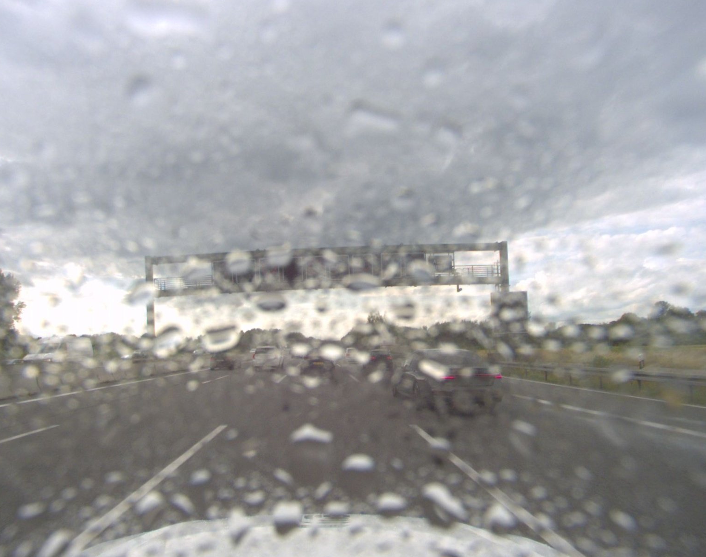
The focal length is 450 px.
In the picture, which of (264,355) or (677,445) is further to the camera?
(264,355)

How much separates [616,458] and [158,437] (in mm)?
7229

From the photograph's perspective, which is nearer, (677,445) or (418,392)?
(677,445)

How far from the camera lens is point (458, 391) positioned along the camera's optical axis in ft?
30.7

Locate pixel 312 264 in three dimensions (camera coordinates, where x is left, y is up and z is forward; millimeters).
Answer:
(3174, 1047, 34086)

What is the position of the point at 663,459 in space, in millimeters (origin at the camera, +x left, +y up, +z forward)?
(-4171, -2438, 6277)

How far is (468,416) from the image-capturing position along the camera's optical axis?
30.3ft

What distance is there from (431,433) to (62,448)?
6635 mm

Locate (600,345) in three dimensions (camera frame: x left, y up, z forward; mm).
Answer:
(-31584, -8764, 61078)

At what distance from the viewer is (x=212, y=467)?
18.3 feet

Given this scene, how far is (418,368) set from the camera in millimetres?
9526

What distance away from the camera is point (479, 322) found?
34.2 metres

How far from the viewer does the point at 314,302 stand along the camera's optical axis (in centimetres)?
3386

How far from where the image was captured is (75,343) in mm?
28791

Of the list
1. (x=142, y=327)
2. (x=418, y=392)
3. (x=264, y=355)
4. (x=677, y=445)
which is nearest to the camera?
(x=677, y=445)

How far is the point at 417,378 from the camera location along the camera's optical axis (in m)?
9.47

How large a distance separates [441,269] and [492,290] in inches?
160

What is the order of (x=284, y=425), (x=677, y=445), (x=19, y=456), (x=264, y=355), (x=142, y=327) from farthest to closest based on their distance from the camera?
(x=142, y=327) > (x=264, y=355) > (x=284, y=425) > (x=677, y=445) > (x=19, y=456)

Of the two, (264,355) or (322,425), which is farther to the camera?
(264,355)

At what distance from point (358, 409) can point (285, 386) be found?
806cm

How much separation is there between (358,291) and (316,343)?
13137 millimetres

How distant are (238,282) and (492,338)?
1928 cm

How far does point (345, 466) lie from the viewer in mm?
5673
